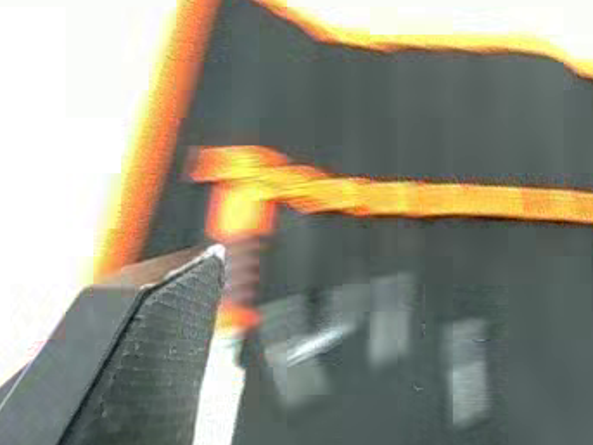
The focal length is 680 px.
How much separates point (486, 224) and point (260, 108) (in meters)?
0.08

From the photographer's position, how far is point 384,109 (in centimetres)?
23.1

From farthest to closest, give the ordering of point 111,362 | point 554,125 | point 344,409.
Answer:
point 554,125 > point 344,409 > point 111,362

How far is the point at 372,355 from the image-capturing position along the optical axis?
0.19 meters

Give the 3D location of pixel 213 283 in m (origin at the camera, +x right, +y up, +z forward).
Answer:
(-0.012, -0.009, 0.102)

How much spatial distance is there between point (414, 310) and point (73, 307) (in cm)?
13.0

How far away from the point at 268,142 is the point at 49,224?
6.9 cm

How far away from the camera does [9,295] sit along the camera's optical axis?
0.20 m

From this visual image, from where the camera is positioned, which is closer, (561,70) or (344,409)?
(344,409)

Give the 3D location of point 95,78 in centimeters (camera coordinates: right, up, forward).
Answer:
(-6.7, 4.9, 24.2)

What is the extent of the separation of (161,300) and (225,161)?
139 millimetres

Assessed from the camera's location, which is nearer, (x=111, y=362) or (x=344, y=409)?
(x=111, y=362)

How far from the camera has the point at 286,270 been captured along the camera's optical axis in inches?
7.83

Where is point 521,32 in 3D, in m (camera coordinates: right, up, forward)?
(0.087, 0.074, 0.255)

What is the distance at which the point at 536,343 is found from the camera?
18.5 cm

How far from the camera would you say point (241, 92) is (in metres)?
0.23

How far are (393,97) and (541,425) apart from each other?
0.12 metres

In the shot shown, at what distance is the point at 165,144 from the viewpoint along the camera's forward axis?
0.22 m

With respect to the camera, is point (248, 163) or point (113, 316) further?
point (248, 163)

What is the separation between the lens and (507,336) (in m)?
0.19

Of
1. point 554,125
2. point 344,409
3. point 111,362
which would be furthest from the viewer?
point 554,125

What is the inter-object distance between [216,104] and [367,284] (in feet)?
0.26

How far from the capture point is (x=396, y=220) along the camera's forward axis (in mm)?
210
